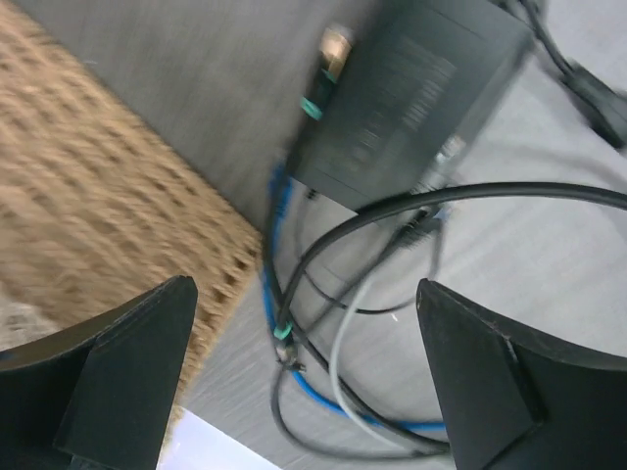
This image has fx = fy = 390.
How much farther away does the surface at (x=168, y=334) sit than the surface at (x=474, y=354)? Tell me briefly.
22 mm behind.
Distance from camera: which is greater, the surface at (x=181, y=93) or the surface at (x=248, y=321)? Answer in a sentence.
It's the surface at (x=248, y=321).
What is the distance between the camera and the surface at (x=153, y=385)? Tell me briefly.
Roughly 108 mm.
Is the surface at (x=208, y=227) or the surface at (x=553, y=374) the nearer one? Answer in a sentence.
It's the surface at (x=553, y=374).
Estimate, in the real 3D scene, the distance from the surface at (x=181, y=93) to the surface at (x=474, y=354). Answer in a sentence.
My estimate is 208 mm.
